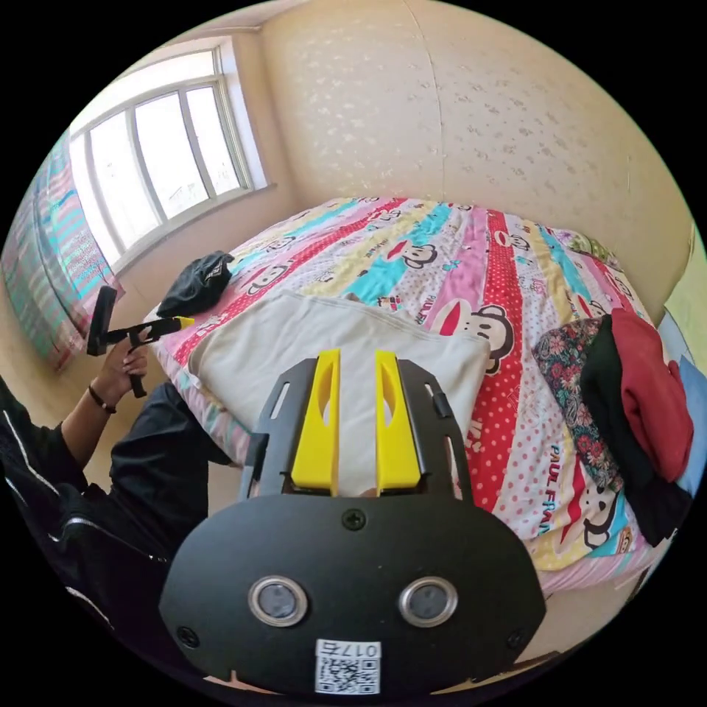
Give me the depth of the surface at (222, 210). No need to be exact.
Roughly 109 cm from the viewpoint.
Could you estimate how far the surface at (373, 241) is from the camera? No need to be exact.
Looks like 69 cm.
What's farther from the viewpoint: the surface at (219, 380) or the surface at (436, 438)?
the surface at (219, 380)
Give me the range from the camera to the surface at (512, 316). No need to be exact.
It's 38 cm away.
